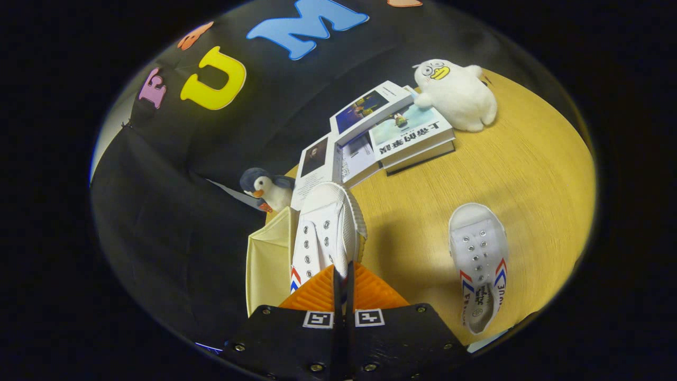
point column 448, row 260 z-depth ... 233 mm
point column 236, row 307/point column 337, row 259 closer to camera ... point column 337, row 259
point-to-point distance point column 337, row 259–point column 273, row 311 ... 73 mm
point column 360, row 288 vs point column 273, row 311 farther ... point column 360, row 288
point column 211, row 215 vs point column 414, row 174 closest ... point column 414, row 174
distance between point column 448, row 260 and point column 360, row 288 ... 217 mm
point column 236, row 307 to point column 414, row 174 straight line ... 1142 mm
